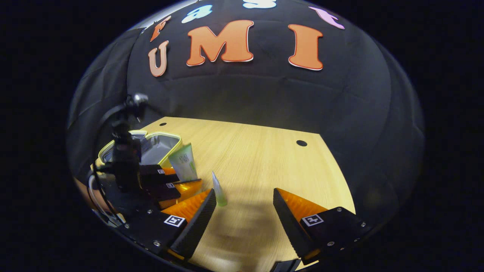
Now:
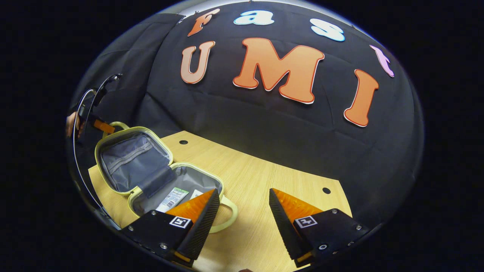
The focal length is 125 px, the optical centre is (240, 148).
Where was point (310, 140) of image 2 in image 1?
[265, 93]
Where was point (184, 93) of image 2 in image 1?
[156, 85]
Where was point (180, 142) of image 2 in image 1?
[160, 125]
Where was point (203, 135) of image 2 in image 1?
[180, 115]
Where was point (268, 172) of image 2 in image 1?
[234, 133]
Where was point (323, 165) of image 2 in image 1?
[290, 116]
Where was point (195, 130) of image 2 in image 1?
[171, 112]
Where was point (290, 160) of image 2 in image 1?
[256, 117]
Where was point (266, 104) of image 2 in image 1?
[216, 72]
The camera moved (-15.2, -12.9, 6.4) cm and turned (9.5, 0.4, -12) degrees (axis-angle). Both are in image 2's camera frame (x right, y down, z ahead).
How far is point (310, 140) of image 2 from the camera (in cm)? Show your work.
In image 1: (265, 93)
Lens distortion: too large to triangulate
Depth ~ 49.7 cm
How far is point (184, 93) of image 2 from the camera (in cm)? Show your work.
In image 1: (156, 85)
Lens distortion: too large to triangulate
Depth ~ 62.1 cm
